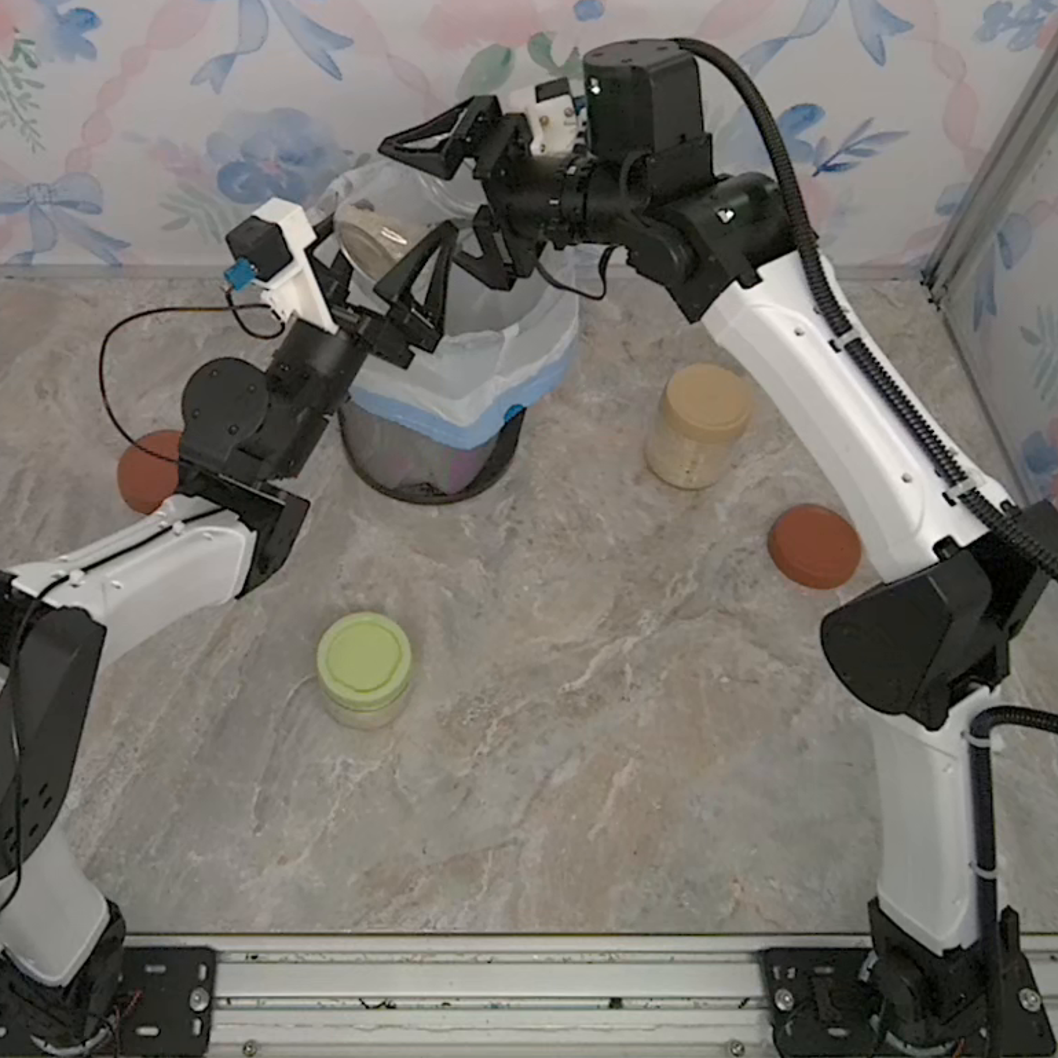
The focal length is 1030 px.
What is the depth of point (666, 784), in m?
0.86
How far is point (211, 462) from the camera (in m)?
0.62
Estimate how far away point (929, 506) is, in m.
0.52
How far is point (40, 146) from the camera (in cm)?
113.6
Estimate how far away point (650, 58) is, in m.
0.60
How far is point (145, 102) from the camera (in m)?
1.09
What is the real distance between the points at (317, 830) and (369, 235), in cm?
48.9
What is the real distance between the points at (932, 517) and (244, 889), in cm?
58.9
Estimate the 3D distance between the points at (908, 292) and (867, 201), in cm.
12.9
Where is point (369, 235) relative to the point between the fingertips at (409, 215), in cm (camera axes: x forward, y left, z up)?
-3.4, 2.8, -2.0
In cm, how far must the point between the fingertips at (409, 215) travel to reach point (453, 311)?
8.1
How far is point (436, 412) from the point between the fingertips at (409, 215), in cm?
18.1
